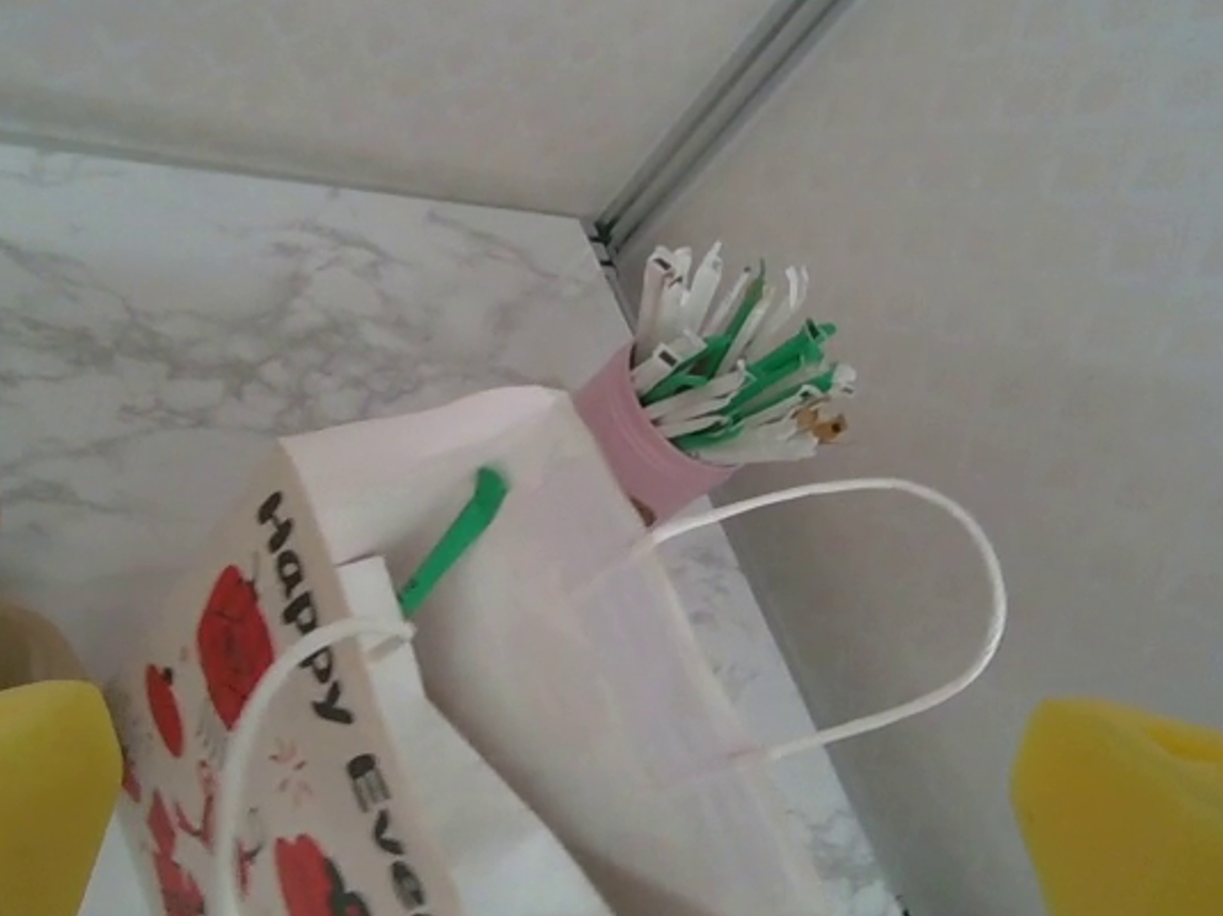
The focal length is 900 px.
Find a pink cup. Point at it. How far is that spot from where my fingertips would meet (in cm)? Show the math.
Where the fingertips would meet: at (567, 738), depth ≈ 9.5 cm
Pink cup: at (660, 479), depth ≈ 52.9 cm
Ahead = object depth - fingertip depth = 52.9 - 9.5 = 43.4 cm
Right of the fingertips ≈ 5.9 cm
Down from the fingertips ≈ -1.7 cm
Straight-line distance = √(ahead² + right² + down²) = √(43.4² + 5.9² + (-1.7)²) = 43.8 cm
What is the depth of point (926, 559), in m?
0.68
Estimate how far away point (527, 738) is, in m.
0.36
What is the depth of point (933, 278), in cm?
66.7
